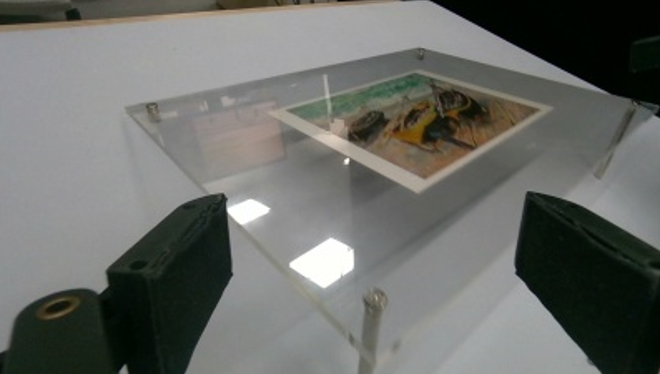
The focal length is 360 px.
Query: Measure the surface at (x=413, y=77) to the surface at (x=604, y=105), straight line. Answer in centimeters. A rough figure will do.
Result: around 16 cm
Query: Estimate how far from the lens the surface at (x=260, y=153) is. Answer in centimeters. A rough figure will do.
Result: around 21 cm
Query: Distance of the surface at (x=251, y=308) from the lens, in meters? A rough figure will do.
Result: around 0.18 m
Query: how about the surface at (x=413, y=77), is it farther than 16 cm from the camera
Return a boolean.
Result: true
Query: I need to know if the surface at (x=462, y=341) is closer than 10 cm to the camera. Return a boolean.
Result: false
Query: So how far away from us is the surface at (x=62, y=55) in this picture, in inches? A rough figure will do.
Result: around 12 in
